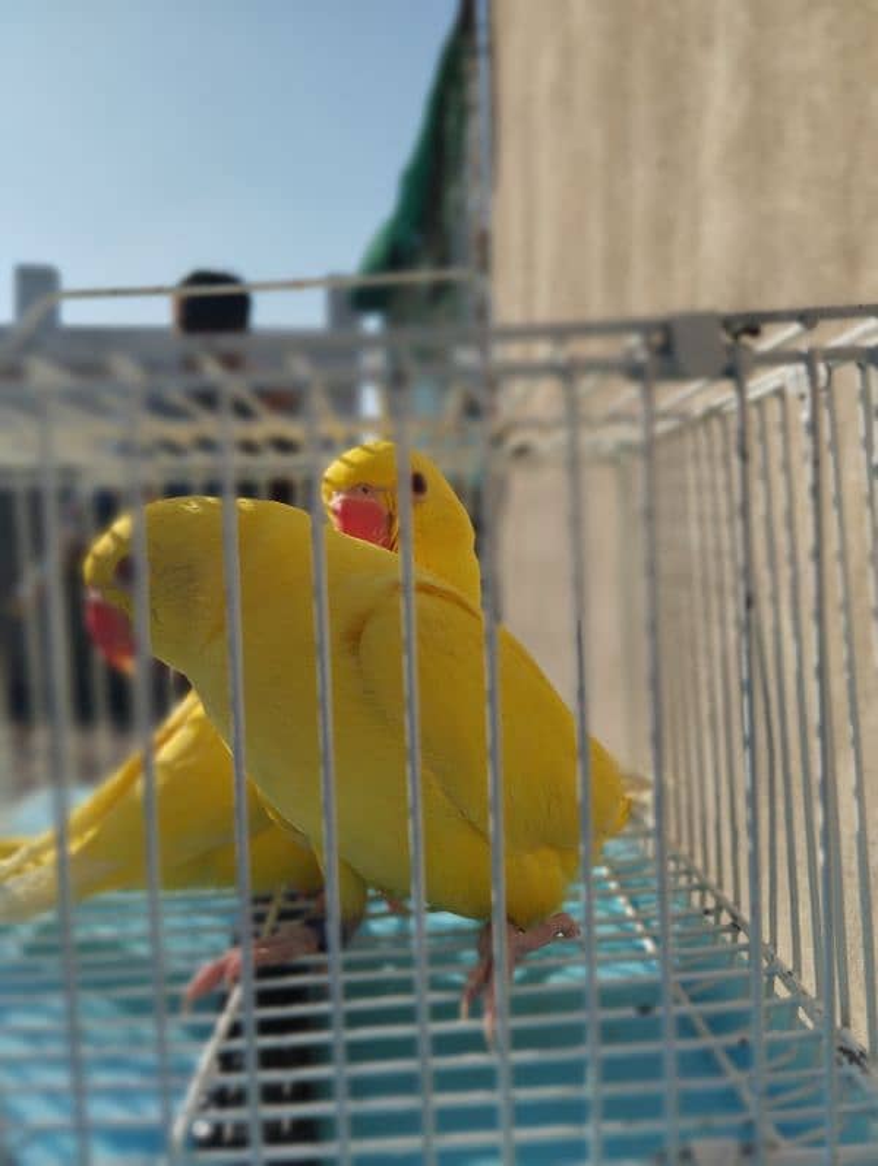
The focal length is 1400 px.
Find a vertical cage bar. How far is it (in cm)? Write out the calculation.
Location: (752, 746)
Opposite edges: (741, 354), (758, 1156)
Size in pixels = √((758 − 741)² + (1156 − 354)²) = 802 px
True size ≈ 23.0 cm
Depth = focal length × true size / size in pixels = 1400 × 23.0 / 802 = 40.1 cm
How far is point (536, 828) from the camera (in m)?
0.473
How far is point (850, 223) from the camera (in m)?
0.493
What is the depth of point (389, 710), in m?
0.463
